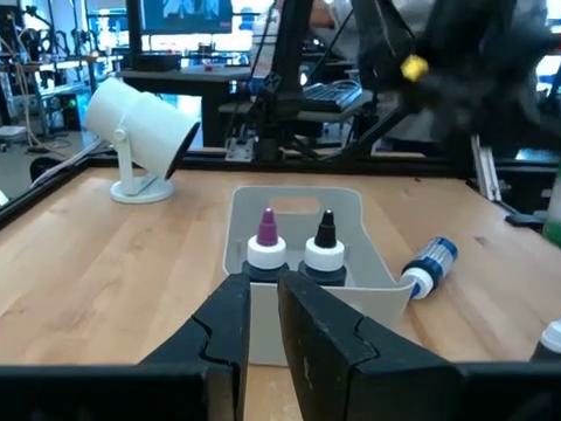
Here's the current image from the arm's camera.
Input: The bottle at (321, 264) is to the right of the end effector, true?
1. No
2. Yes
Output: 2
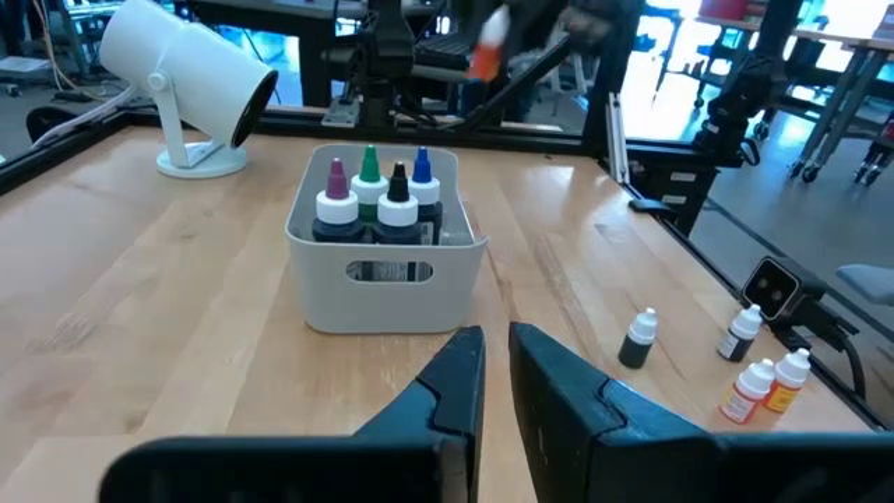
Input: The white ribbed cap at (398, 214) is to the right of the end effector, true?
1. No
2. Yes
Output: 1
